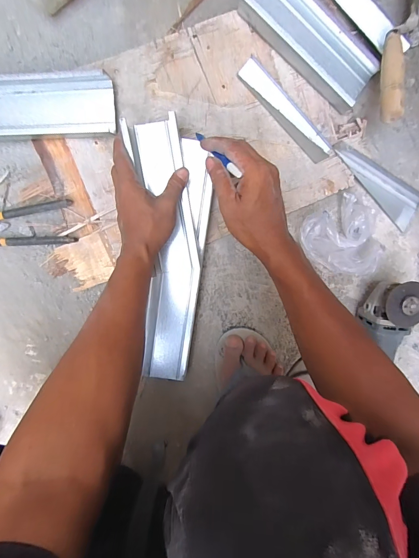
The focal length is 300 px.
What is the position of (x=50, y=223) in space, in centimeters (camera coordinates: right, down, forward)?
(-25.4, -8.9, 49.8)

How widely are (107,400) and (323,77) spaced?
1.648 feet

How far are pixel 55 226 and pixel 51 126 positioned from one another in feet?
0.49

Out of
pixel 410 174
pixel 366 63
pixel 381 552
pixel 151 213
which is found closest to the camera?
pixel 381 552

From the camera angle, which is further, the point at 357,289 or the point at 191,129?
the point at 357,289

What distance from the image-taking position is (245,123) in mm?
466

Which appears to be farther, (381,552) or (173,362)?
(173,362)

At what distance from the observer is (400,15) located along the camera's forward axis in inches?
17.94

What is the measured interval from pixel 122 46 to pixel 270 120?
24.8 cm

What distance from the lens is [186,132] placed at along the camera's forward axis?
1.535ft

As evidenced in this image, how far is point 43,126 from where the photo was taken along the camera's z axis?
455 millimetres

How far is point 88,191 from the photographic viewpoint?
0.47m

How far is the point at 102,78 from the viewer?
42.3 cm

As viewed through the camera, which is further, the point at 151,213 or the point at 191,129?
the point at 191,129

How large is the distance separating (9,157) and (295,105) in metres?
0.45

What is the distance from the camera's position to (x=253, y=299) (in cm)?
53.0

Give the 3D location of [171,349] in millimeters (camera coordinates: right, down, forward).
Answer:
(-61, 115, 496)

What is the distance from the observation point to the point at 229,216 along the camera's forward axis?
1.119 feet

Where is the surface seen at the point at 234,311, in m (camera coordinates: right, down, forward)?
(0.045, 0.057, 0.530)

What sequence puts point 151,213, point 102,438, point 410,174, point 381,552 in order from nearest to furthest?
point 381,552 → point 102,438 → point 151,213 → point 410,174

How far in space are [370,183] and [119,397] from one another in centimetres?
48.3

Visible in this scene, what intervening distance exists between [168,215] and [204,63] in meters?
0.25

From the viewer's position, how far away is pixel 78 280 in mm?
512
